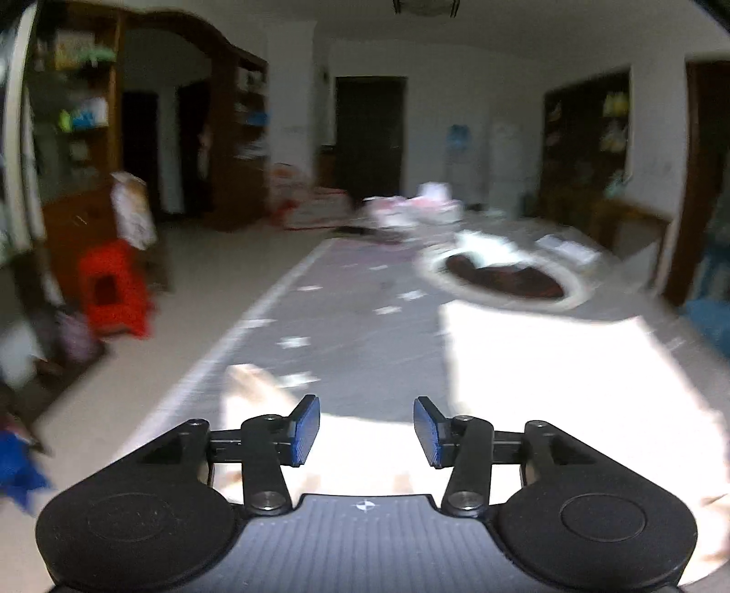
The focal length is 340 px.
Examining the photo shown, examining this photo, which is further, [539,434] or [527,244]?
[527,244]

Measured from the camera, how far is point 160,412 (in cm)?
24.0

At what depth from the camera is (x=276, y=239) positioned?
3.105 meters

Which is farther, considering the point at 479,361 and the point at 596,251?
the point at 596,251

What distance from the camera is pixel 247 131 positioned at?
331.3 cm

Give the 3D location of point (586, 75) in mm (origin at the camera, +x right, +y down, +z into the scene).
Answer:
(2504, -2803, 2476)

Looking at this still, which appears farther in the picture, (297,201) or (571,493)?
(297,201)

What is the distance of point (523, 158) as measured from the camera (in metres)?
3.824

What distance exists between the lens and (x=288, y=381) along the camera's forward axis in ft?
0.939

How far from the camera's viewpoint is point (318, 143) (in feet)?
13.068

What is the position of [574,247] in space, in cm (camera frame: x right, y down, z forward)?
(50.7, -18.1, 70.5)

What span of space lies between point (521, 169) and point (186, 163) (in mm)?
4487

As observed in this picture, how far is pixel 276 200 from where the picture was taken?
396.2cm

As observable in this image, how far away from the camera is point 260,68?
3.105 metres

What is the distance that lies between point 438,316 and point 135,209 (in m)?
1.977

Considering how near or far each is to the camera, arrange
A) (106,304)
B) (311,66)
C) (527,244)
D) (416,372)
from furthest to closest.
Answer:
(311,66) → (106,304) → (527,244) → (416,372)

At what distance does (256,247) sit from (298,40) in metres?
2.797

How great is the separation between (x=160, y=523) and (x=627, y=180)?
316.7 cm

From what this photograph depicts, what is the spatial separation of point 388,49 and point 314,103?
4.814 feet

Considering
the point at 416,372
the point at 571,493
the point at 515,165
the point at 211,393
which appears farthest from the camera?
the point at 515,165

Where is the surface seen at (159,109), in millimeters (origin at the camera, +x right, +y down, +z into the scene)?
(-2902, -2951, 3372)

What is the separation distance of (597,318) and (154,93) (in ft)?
17.459

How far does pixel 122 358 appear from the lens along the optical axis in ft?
4.483
